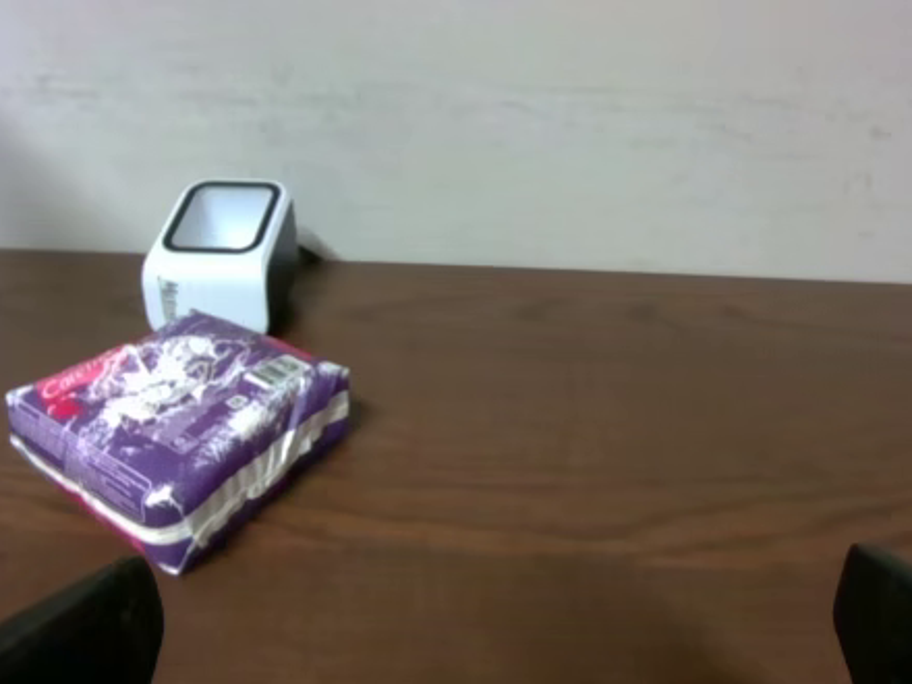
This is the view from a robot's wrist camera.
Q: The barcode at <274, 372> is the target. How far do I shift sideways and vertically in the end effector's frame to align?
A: Left: 11.0 cm and down: 7.2 cm
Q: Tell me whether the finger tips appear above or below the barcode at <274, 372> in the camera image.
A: Below
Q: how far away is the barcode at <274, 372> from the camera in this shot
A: Approximately 34.2 cm
